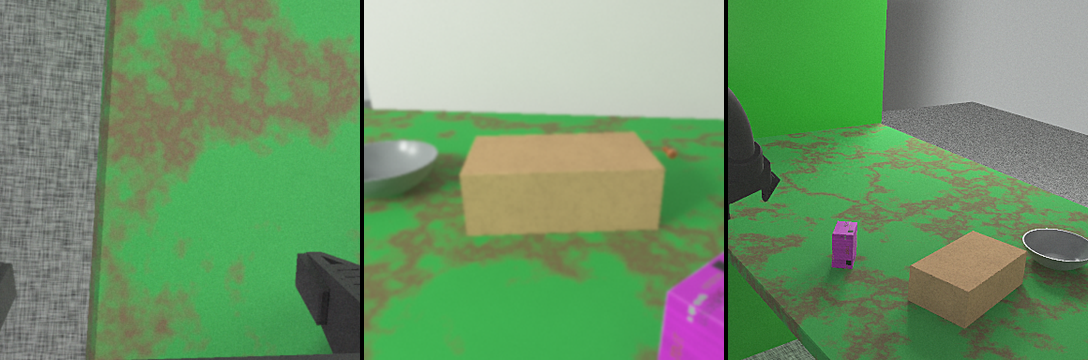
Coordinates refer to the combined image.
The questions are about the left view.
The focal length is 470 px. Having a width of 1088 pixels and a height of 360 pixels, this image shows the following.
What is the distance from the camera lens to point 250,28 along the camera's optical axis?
0.936 ft

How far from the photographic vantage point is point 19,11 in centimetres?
111.9

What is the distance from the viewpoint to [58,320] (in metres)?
1.135

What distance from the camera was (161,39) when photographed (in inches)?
10.60

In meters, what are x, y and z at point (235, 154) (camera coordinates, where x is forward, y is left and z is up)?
(0.281, -0.032, 0.015)

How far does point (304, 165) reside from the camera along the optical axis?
294mm

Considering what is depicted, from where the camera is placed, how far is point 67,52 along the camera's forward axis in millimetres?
1151

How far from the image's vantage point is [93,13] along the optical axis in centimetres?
117.1

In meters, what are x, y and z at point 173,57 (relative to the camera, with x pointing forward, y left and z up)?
(0.271, 0.004, 0.071)

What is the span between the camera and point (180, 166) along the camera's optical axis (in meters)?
0.271

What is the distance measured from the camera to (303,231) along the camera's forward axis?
29.3 cm

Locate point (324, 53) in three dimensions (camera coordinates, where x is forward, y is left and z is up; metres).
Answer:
(0.300, -0.089, 0.078)
